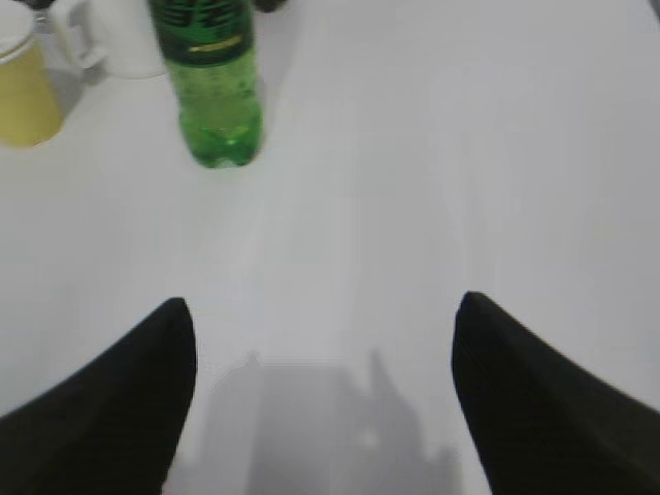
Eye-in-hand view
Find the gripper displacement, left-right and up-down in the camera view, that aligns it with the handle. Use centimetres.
17.6 cm left, then 3.5 cm up
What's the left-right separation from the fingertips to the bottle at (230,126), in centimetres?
6.0 cm left
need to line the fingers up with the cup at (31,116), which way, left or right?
left
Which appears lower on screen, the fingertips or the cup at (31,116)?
the fingertips
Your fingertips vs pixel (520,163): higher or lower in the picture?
lower
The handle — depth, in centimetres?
38.5 cm
